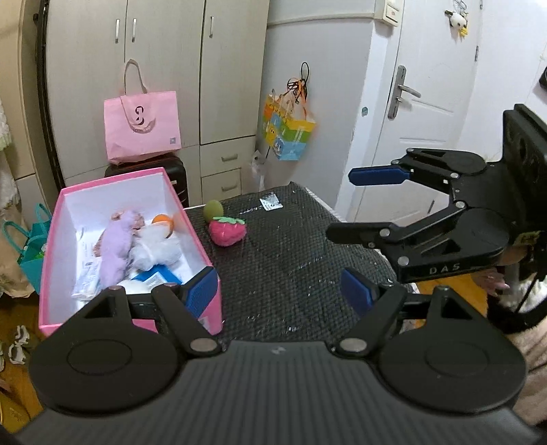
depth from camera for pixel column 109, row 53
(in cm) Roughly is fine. Approx. 71cm
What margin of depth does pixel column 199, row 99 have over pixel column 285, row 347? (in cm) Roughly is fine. Approx. 102cm
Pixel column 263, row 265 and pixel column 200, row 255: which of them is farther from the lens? Pixel column 263, row 265
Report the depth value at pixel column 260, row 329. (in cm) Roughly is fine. Approx. 32cm
